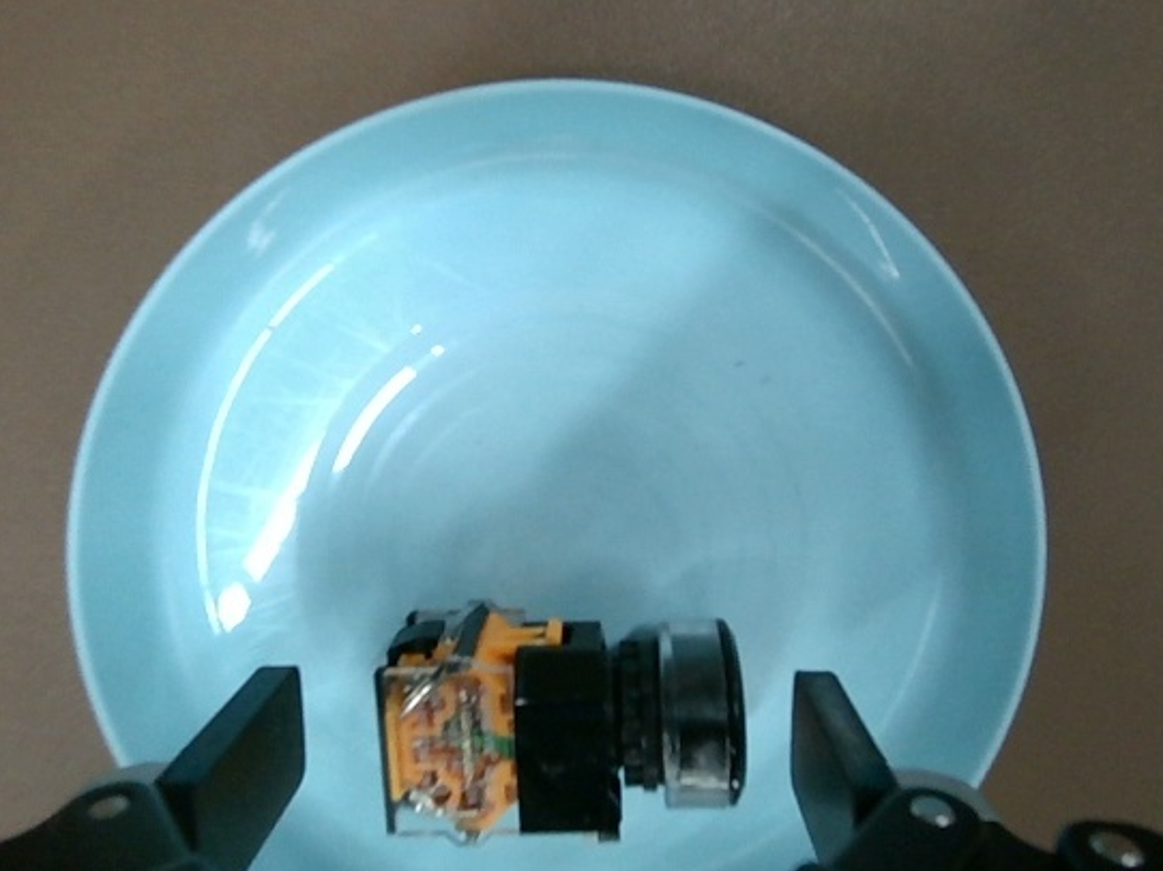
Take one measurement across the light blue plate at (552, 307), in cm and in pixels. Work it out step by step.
True size ≈ 18.4 cm
Opposite edges: (71, 494), (1041, 494)
Apparent size = 1041 - 71 = 970 px
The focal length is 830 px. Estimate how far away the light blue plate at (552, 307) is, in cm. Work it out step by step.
Distance from the camera = focal length · true size / apparent size = 830 · 18.4 / 970 = 15.7 cm
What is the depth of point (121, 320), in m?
0.169
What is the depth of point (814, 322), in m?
0.166
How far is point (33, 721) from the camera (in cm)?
17.9
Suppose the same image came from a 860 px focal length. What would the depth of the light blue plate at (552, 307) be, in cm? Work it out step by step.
Distance from the camera = focal length · true size / apparent size = 860 · 18.4 / 970 = 16.3 cm
